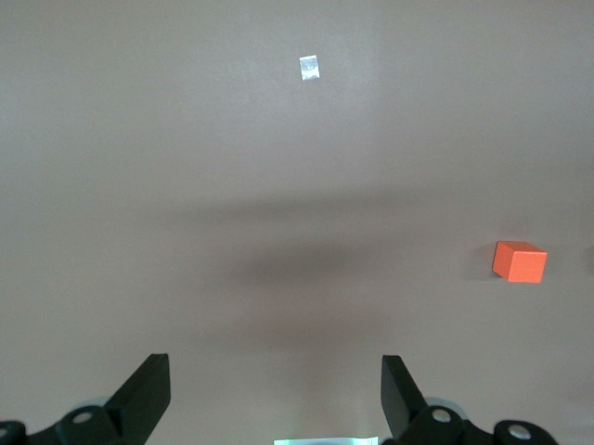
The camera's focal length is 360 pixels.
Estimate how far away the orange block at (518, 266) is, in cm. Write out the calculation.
Physical size: about 6.2 cm
Endpoints: (515, 281), (523, 242)
Apparent size = sqrt((523 - 515)^2 + (281 - 242)^2) = 40 px
Depth = focal length * physical size / apparent size = 360 * 6.2 / 40 = 55.8 cm
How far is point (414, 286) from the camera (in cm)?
58.1
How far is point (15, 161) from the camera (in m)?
0.528
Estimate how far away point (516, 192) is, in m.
0.541
